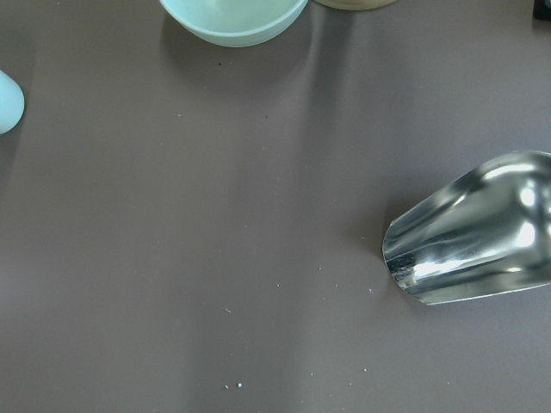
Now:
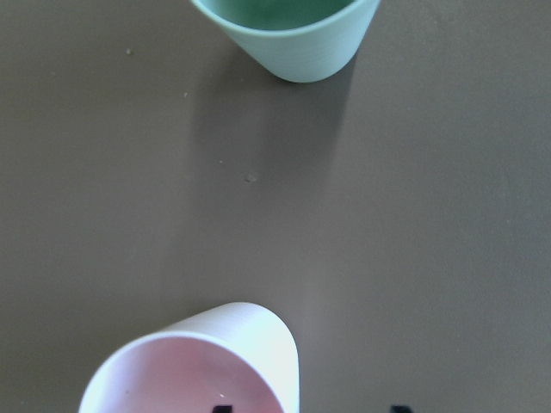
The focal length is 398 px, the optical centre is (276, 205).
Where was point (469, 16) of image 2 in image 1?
[79, 101]
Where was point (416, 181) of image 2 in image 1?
[50, 187]
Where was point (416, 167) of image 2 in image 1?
[50, 180]
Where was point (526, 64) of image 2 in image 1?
[105, 126]
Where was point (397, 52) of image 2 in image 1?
[43, 119]
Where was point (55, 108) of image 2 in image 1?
out of view
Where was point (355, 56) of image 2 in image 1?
[23, 121]
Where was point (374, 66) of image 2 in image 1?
[32, 126]
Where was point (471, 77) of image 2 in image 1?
[79, 132]
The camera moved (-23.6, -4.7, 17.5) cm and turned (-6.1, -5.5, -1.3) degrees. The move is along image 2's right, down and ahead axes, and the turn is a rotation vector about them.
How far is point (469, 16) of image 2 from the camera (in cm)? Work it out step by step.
In image 1: (79, 101)
Lens distortion: small
Without the rotation = (79, 101) rotated by (6.1, 5.5, 1.3) degrees = (122, 56)
Parallax in x = 122 - 469 = -347 px
Pixels from centre = 122 - 276 = -154 px
Depth = (focal length × move right - pixels from centre × move ahead) / parallax = (398 × (-23.6) - (-154) × 17.5) / (-347) = (-9392.8 - (-2695)) / (-347) = -6697.8 / (-347) = 19.3 cm
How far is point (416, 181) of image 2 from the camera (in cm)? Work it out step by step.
In image 1: (50, 187)
Lens distortion: small
Without the rotation = (50, 187) rotated by (6.1, 5.5, 1.3) degrees = (97, 141)
Parallax in x = 97 - 416 = -319 px
Pixels from centre = 97 - 276 = -179 px
Depth = (focal length × move right - pixels from centre × move ahead) / parallax = (398 × (-23.6) - (-179) × 17.5) / (-319) = (-9392.8 - (-3132.5)) / (-319) = -6260.3 / (-319) = 19.6 cm
